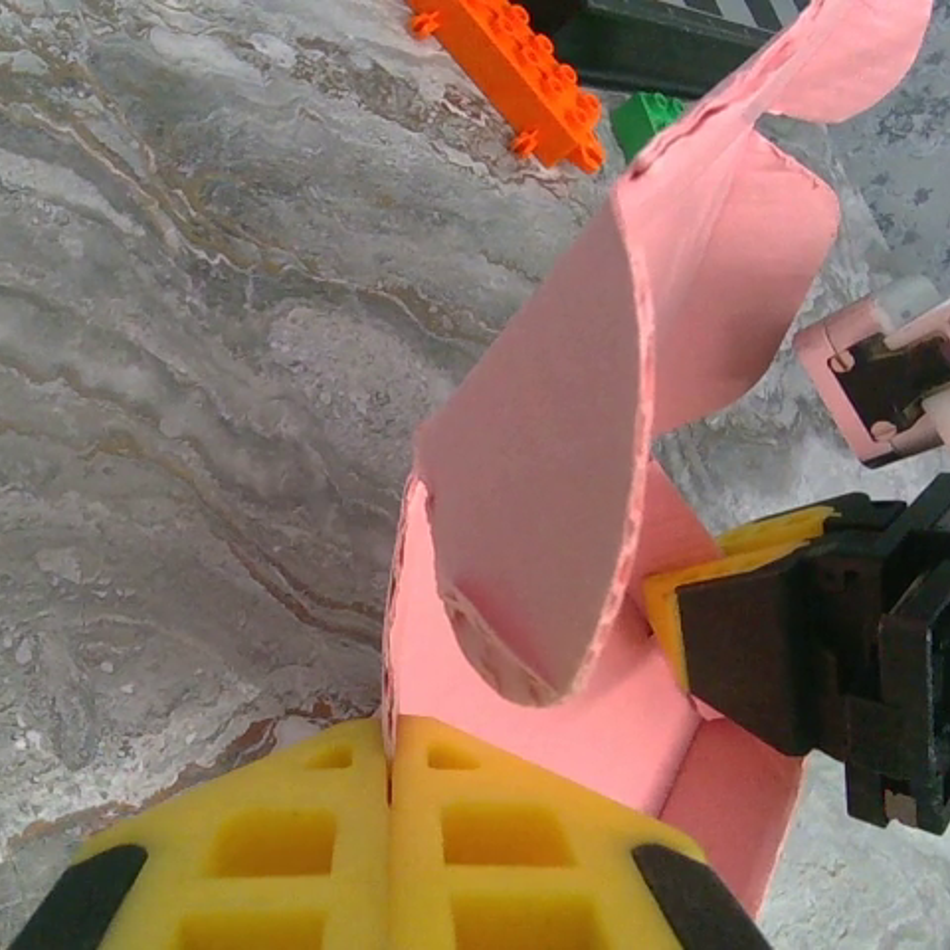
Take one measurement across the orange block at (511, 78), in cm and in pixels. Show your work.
Physical size ≈ 3.6 cm
Endpoints: (488, 98), (552, 44)
Size in pixels = √((552 − 488)² + (98 − 44)²) = 84 px
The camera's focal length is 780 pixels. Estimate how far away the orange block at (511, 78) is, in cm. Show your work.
Distance = focal length × physical size / size in pixels = 780 × 3.6 / 84 = 33.4 cm
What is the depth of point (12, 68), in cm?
21.3
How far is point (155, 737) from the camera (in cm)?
17.9
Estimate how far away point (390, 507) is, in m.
0.238
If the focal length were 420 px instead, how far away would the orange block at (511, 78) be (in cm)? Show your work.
Distance = focal length × physical size / size in pixels = 420 × 3.6 / 84 = 18.0 cm
